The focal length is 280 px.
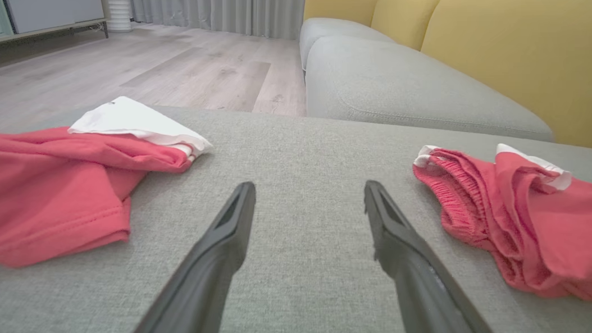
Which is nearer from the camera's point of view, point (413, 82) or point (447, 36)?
point (413, 82)

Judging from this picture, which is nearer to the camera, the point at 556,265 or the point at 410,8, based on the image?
the point at 556,265

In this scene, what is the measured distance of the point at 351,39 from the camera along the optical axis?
1.313m

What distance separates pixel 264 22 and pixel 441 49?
264.6cm

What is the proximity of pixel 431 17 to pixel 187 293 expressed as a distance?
1796mm

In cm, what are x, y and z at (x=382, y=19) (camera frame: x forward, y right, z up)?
(215.7, 69.6, 117.5)

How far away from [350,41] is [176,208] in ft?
3.947

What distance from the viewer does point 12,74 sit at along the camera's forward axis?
148.2cm

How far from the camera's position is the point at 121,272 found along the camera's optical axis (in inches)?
6.56

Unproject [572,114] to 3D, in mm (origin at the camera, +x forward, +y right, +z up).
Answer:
(617, 676, 127)

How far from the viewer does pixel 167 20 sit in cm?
336.3

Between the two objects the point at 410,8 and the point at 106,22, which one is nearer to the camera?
the point at 410,8

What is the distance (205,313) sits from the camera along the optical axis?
2.51 inches

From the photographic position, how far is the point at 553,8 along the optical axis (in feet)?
2.315

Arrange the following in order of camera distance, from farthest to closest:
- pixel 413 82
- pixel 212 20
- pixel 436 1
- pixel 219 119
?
1. pixel 212 20
2. pixel 436 1
3. pixel 413 82
4. pixel 219 119

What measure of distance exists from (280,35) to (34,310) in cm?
371.6

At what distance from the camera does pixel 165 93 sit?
4.786 ft

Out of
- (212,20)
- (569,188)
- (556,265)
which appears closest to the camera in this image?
(556,265)

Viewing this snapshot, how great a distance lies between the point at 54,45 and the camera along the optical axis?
2.064 m

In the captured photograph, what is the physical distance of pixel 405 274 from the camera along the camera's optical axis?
0.072 metres

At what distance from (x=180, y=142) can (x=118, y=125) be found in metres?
0.059

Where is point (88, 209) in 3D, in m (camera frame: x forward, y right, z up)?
(0.174, -0.129, -0.027)

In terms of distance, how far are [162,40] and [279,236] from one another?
295.0cm
